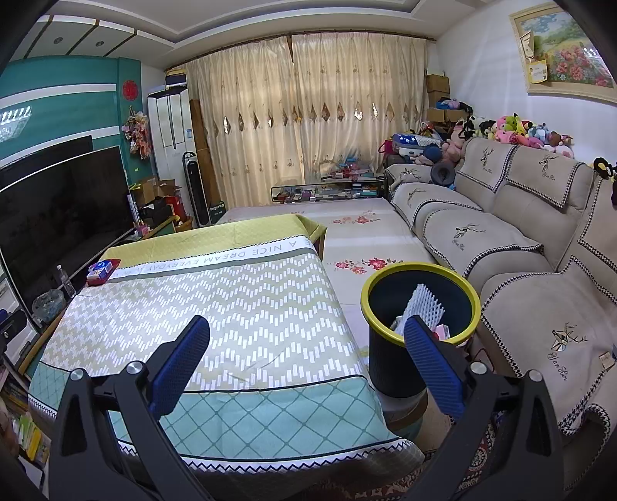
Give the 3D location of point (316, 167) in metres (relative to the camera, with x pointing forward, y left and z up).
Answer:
(2.966, -0.124, 1.113)

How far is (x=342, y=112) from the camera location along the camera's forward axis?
8.357ft

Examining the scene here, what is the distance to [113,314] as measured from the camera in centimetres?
35.8

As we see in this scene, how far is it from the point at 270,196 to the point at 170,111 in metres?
1.76

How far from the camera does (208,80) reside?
7.576ft

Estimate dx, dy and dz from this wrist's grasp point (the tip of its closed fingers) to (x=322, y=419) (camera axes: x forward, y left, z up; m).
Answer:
(0.072, -0.015, -0.136)

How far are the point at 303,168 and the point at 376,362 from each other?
287.4cm

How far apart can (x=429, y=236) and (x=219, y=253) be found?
127.5 centimetres

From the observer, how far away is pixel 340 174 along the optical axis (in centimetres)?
281.9

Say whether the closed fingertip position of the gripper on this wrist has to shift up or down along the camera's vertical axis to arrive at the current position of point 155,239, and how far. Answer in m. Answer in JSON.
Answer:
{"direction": "up", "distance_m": 0.077}

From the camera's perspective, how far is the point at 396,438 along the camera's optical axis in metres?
0.17

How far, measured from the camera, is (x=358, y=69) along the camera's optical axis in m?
2.21

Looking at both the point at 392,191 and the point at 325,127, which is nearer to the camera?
the point at 392,191

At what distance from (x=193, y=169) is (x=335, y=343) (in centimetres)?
264.5

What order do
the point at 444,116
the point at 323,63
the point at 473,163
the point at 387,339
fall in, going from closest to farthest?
the point at 387,339 < the point at 473,163 < the point at 444,116 < the point at 323,63

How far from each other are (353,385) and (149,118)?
3074 millimetres

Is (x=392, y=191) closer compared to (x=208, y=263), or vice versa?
(x=208, y=263)

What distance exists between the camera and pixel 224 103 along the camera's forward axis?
248.6cm

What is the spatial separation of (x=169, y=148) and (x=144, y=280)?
8.358 ft

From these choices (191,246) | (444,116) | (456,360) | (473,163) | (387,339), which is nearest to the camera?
(456,360)

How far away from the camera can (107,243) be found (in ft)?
5.09

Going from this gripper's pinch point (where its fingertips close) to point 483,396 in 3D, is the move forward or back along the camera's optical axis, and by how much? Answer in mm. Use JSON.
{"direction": "back", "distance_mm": 84}

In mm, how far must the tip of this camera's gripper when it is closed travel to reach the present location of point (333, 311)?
227

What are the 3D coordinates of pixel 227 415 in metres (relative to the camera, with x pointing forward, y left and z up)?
(0.206, 0.087, -0.180)

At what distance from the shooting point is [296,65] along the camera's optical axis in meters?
2.24

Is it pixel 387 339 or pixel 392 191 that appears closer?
pixel 387 339

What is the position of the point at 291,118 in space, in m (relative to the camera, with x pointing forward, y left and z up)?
(2.652, 0.187, 1.693)
